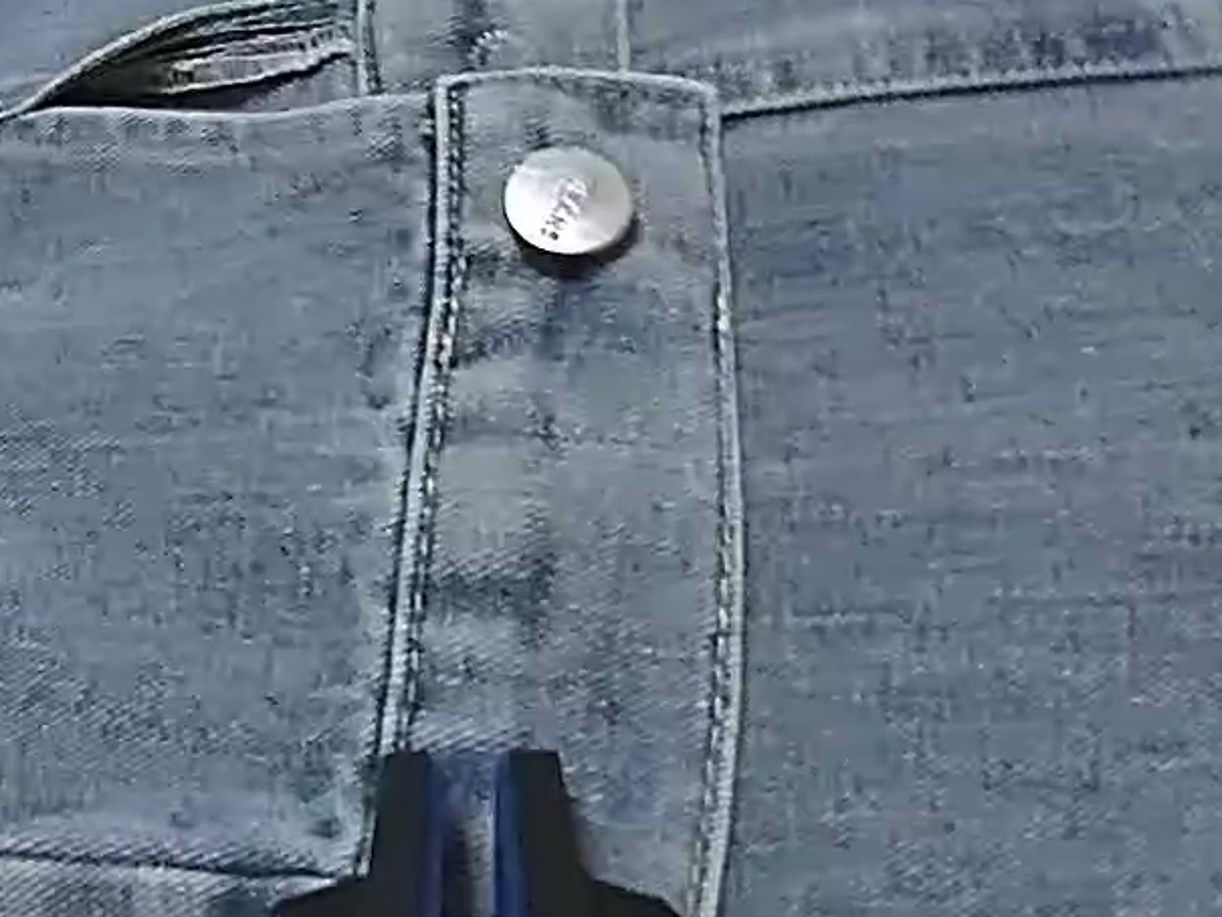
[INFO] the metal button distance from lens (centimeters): 16
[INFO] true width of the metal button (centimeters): 2
